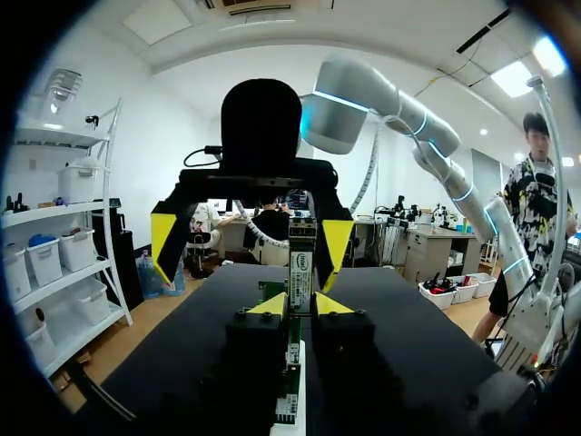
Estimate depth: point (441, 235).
The depth is 62.4 in.
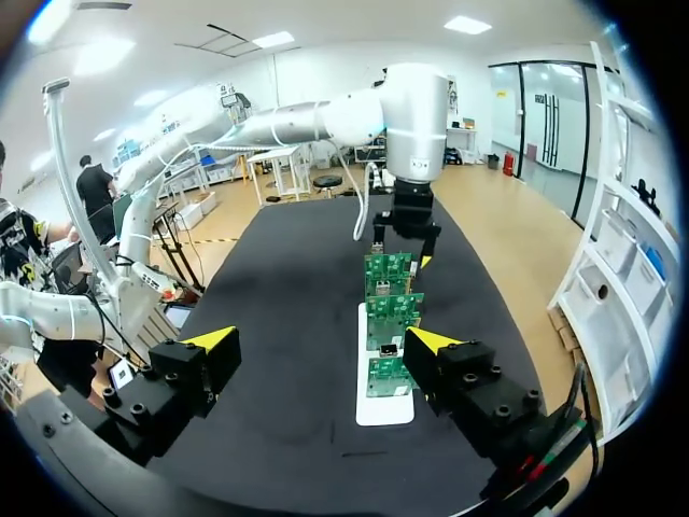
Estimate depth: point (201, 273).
The depth is 73.1 in.
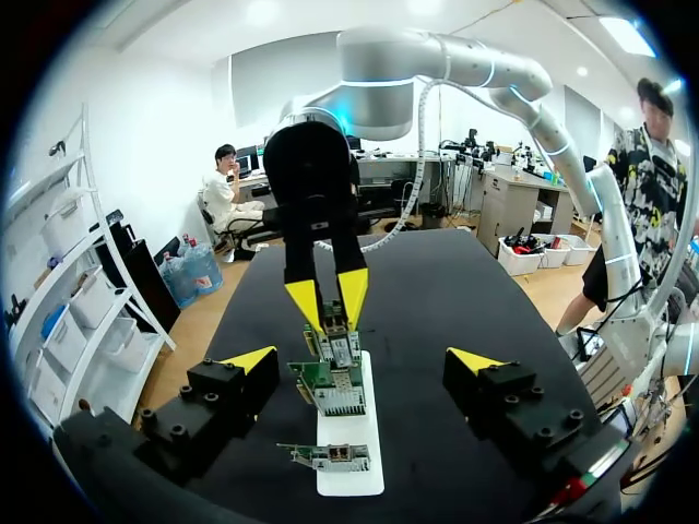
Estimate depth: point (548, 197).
The depth is 66.7 in.
